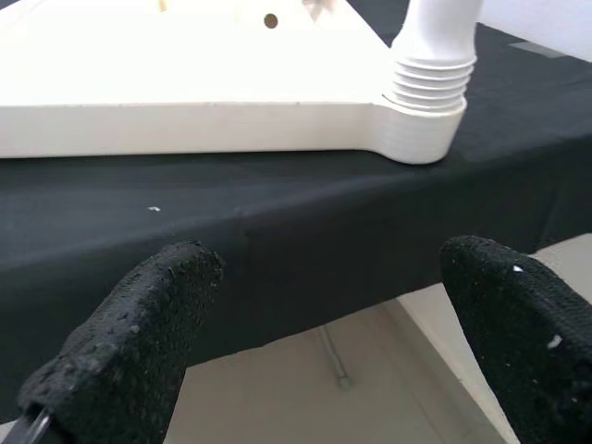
Distance of the surface at (158, 242) from the lens?
A) 29 cm B) 19 cm C) 13 cm D) 8 cm
B

How far off is the surface at (296, 318) from whoever took this picture?
A) 14 cm B) 25 cm
B

Could you estimate how far the surface at (438, 160) is from the camera?
A) 12 cm B) 25 cm
B

Kindly provide the distance between the surface at (319, 254) and the surface at (251, 141).
A) 4 cm B) 17 cm C) 36 cm D) 8 cm
D

how far the surface at (158, 242) from the surface at (181, 139)
A) 14 cm B) 29 cm C) 7 cm
C

What is the true 3D distance from the surface at (296, 318) to the surface at (438, 160)?
A) 9 cm B) 14 cm C) 3 cm D) 5 cm
B

please estimate depth for the surface at (319, 254)
A) 15 cm B) 23 cm
B

